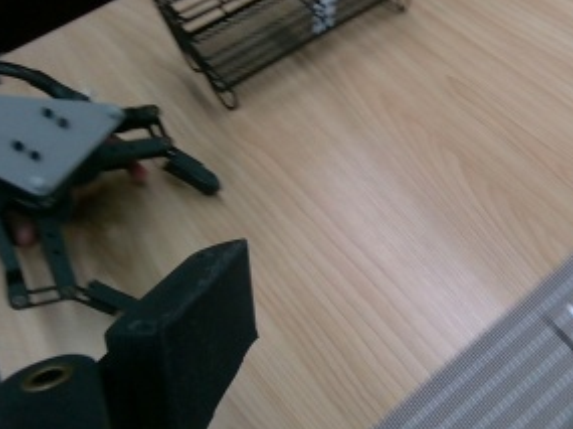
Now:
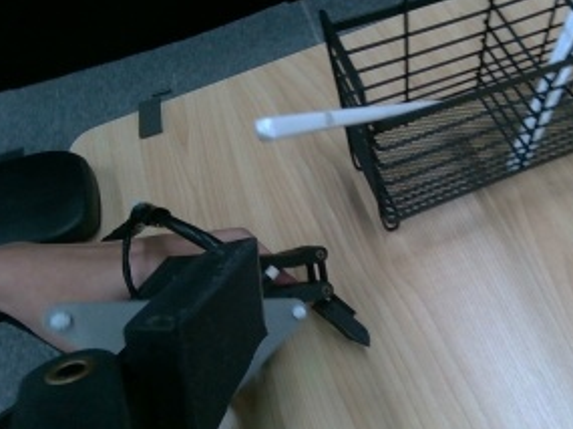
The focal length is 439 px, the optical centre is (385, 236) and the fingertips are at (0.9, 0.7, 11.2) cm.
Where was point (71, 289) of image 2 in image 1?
out of view
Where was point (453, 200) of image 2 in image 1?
[274, 66]
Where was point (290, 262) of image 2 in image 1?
[127, 124]
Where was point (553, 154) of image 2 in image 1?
[350, 13]
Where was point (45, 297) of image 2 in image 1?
out of view
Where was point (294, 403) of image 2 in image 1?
[156, 239]
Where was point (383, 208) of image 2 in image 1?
[214, 85]
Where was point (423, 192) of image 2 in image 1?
[243, 61]
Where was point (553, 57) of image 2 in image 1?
out of view
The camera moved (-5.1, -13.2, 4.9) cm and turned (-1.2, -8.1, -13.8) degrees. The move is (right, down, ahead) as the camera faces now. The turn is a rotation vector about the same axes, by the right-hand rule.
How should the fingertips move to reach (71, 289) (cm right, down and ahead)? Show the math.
In image 1: out of view, so can't triangulate
Depth ~ 22.2 cm
Right of the camera ~ -16.1 cm
Down from the camera ~ 2.7 cm
Offset = (right, down, depth) - fingertips = (-16.1, 2.7, 22.2) - (0.9, 0.7, 11.2) = (-17.0, 2.0, 11.0) cm
Between the fingers? no
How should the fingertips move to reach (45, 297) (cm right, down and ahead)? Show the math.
In image 1: out of view, so can't triangulate
Depth ~ 22.5 cm
Right of the camera ~ -17.6 cm
Down from the camera ~ 3.1 cm
Offset = (right, down, depth) - fingertips = (-17.6, 3.1, 22.5) - (0.9, 0.7, 11.2) = (-18.5, 2.4, 11.3) cm
Between the fingers? no
